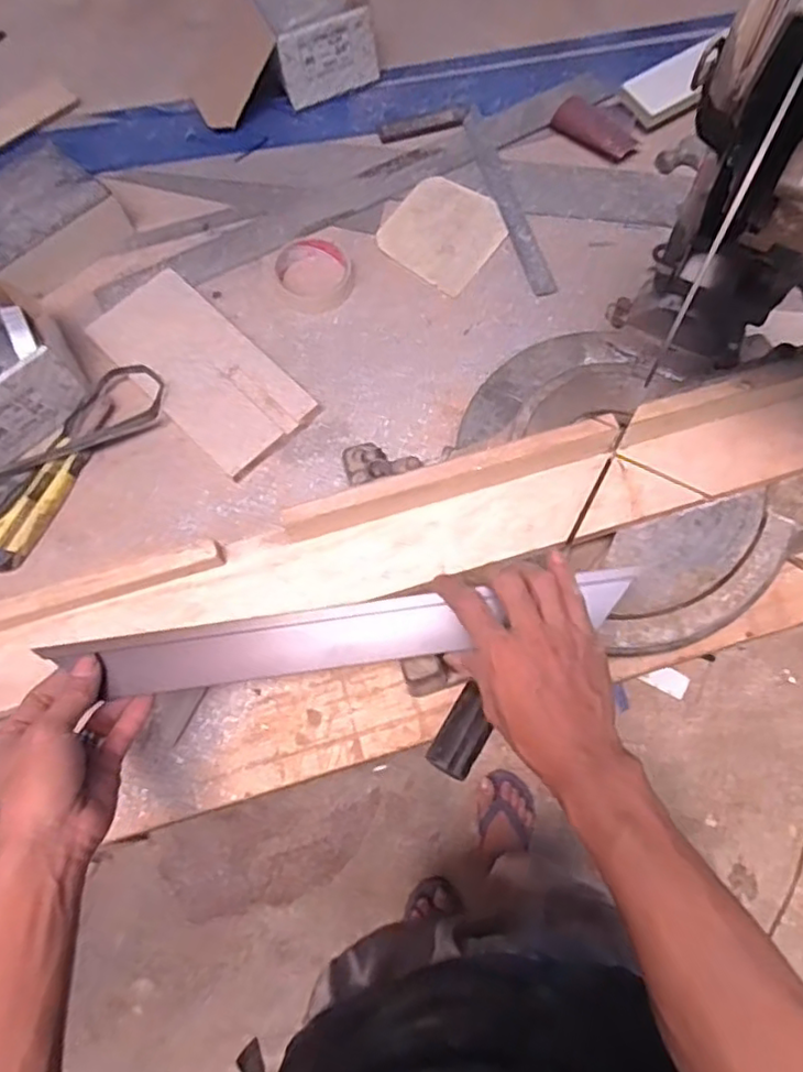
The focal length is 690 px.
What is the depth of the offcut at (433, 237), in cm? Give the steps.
Edge pixels: (480, 192), (413, 274)
Actual span ≈ 12.4 cm
Span in pixels = √((480 − 413)² + (274 − 192)²) = 106 px
Distance from the camera = focal length × actual span ÷ span in pixels = 690 × 12.4 ÷ 106 = 80.7 cm
